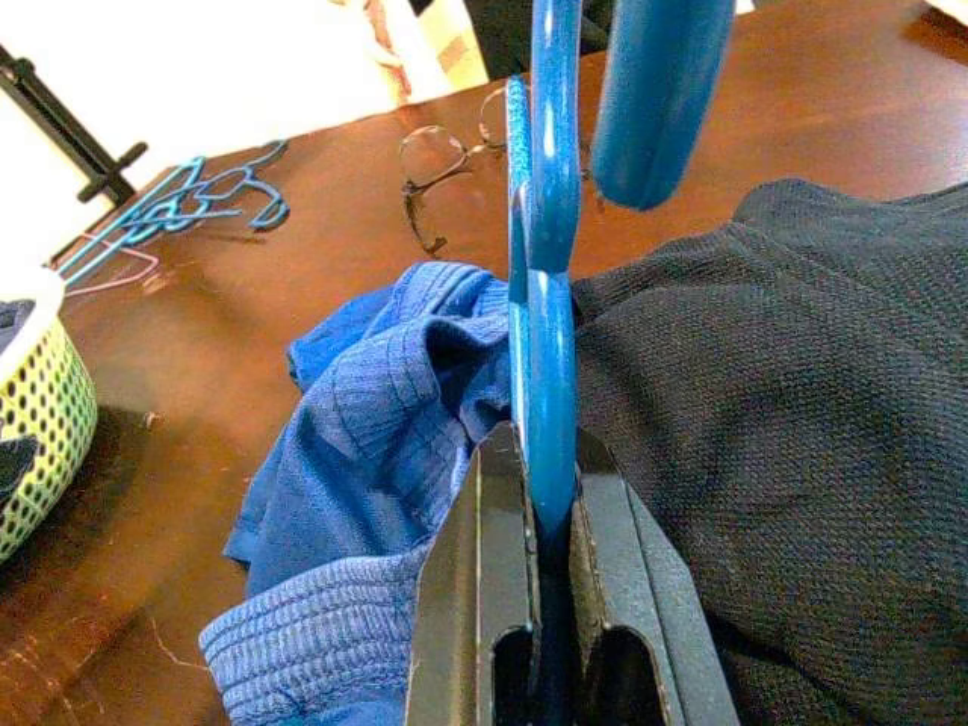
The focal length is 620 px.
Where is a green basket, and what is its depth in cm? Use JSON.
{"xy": [49, 404], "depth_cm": 37.6}
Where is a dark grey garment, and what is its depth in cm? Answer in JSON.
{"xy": [775, 363], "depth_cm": 10.8}
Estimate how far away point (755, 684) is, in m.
0.089
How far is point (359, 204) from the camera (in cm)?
54.7
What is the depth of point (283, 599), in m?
0.186
